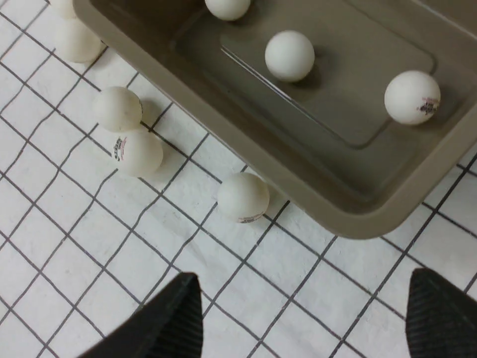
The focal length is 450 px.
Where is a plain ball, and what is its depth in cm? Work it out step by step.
Pixel: (290, 55)
Opposite edges: (271, 38), (307, 74)
Span in pixels = √((307 − 271)² + (74 − 38)²) = 51 px
Actual span ≈ 4.0 cm
Depth = focal length × actual span / span in pixels = 450 × 4.0 / 51 = 35.3 cm
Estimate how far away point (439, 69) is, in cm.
36.0
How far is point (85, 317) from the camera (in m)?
0.375
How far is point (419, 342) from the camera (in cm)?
10.8
